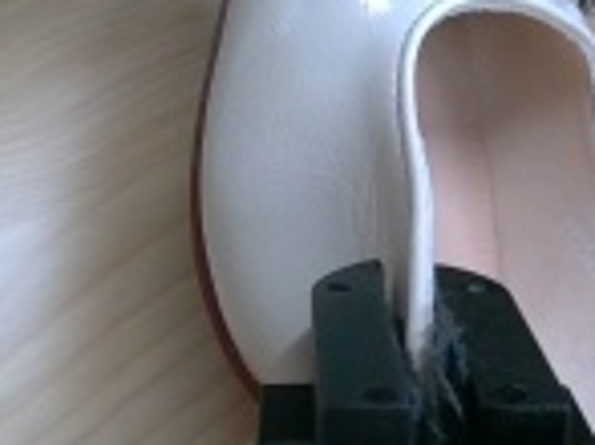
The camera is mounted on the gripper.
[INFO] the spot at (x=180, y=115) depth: 18.8 cm
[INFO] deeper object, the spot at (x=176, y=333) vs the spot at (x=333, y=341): the spot at (x=176, y=333)
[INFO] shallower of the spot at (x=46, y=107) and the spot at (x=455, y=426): the spot at (x=455, y=426)
